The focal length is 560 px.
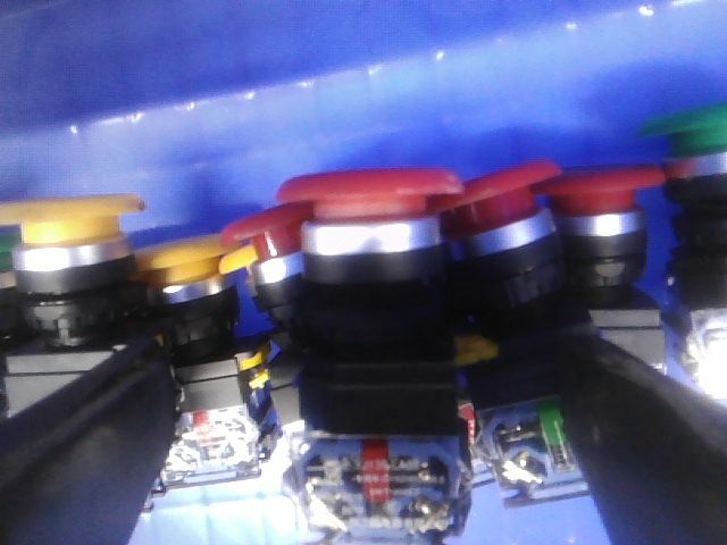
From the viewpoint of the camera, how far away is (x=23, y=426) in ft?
0.223

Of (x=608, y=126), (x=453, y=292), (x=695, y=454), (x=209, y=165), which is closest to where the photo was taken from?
(x=695, y=454)

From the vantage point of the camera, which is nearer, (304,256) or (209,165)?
(304,256)

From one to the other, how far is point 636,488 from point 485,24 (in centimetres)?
14.3

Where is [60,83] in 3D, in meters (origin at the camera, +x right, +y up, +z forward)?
(-0.110, 0.059, 0.204)

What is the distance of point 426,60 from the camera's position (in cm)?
18.2

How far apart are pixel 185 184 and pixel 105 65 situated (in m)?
0.051

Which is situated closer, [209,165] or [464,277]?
[464,277]

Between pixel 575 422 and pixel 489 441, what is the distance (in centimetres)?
3.9

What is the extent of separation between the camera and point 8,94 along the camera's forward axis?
0.681ft

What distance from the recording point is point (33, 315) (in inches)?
5.73

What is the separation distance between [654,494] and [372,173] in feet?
0.231

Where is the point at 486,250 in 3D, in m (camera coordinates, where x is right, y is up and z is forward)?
(0.029, -0.001, 0.133)

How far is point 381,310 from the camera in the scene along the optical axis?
108 millimetres

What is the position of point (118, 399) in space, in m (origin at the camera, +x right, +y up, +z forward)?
(-0.036, -0.022, 0.082)

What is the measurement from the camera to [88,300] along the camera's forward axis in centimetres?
14.5

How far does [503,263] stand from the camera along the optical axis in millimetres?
133

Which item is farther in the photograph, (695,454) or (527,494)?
(527,494)

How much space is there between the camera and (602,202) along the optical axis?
0.485 feet

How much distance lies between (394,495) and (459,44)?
13.6 centimetres

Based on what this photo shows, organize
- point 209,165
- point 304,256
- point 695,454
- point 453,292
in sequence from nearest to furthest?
point 695,454
point 304,256
point 453,292
point 209,165

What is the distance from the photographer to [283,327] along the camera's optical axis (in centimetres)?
14.3

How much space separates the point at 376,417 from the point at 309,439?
14 mm
